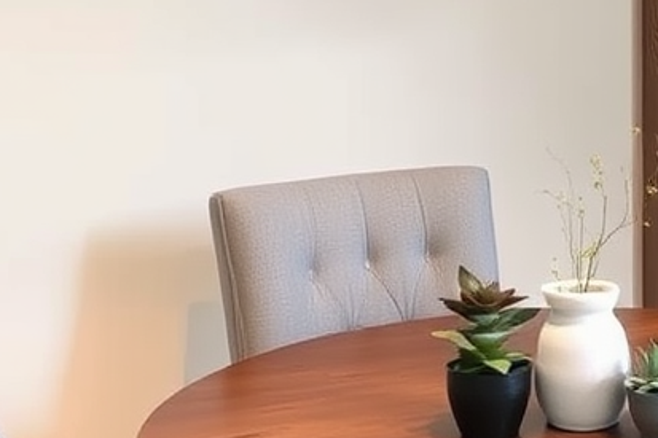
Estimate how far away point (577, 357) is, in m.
2.314
